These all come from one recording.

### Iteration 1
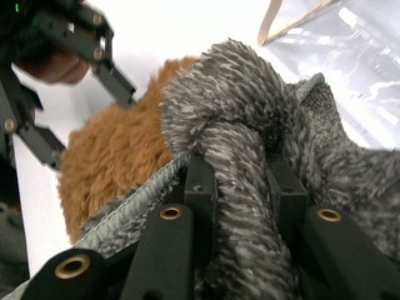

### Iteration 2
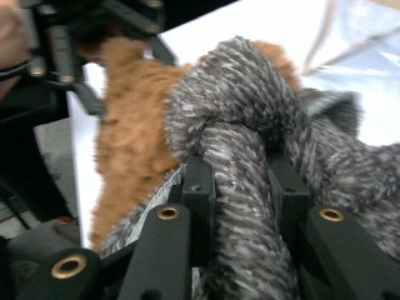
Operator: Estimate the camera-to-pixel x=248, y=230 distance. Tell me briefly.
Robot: Approximately 7.2 cm.
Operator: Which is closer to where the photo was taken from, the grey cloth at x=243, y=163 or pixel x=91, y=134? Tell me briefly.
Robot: The grey cloth at x=243, y=163, by the look of it.
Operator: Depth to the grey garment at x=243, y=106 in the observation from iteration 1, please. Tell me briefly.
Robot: Roughly 8.7 cm from the viewpoint.
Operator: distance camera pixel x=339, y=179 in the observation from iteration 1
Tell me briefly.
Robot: 9.5 cm from the camera.
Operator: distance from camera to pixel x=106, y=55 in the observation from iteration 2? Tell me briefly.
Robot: Roughly 21.8 cm from the viewpoint.
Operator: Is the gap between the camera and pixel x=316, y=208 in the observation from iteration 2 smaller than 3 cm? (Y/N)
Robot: N
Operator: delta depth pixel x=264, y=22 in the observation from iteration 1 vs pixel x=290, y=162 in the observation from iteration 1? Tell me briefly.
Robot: Pixel x=264, y=22 in the observation from iteration 1 sits 18.6 cm further back.
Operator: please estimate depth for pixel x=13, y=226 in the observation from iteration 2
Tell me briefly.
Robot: Close to 121.5 cm.
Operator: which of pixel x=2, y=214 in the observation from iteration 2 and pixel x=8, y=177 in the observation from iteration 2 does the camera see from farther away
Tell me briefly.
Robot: It would be pixel x=2, y=214 in the observation from iteration 2.
